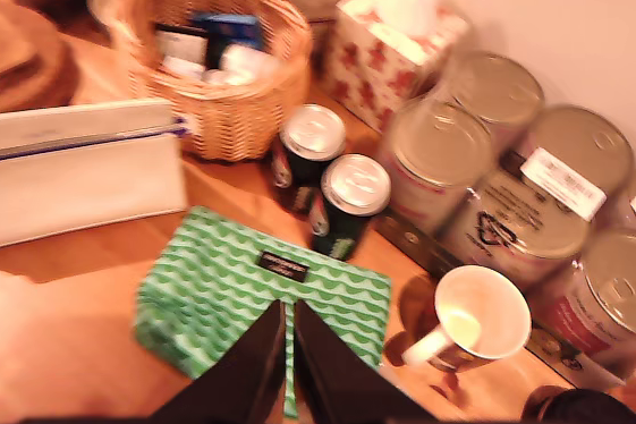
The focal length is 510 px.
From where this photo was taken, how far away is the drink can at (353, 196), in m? 0.448
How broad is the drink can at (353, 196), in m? 0.050
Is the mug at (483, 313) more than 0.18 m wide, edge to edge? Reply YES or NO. NO.
